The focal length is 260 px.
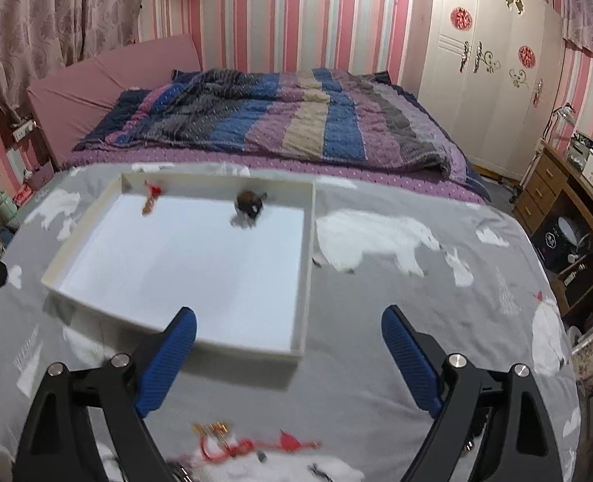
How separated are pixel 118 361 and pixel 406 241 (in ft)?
1.13

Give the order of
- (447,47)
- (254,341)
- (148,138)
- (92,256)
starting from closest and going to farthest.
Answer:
(254,341) < (92,256) < (148,138) < (447,47)

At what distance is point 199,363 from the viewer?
0.691 feet

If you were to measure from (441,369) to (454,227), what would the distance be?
1.192 ft

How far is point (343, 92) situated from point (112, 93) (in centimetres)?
164.4

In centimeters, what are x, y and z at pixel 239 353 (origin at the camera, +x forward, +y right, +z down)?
(21.0, -5.0, 10.1)

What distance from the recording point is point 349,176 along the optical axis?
911 millimetres

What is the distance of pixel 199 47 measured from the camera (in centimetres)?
208.3

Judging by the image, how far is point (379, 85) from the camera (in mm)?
1895

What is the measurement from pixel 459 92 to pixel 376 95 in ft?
2.77

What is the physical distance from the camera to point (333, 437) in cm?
17.3

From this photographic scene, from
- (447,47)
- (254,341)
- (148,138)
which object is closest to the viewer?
(254,341)

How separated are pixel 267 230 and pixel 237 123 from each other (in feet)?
3.09

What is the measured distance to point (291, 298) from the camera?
0.27 meters

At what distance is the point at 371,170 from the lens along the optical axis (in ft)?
3.07

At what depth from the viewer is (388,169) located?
3.017 ft

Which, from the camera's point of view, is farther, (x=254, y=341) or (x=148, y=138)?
(x=148, y=138)

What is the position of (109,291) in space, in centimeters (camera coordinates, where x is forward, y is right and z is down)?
(24.7, -22.5, 6.2)

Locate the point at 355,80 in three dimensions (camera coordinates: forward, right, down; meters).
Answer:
(1.882, 0.526, -1.384)

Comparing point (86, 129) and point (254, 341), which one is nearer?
point (254, 341)

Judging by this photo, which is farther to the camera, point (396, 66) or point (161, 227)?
point (396, 66)

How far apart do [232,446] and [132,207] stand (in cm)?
35.9

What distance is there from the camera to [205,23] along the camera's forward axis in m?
1.86
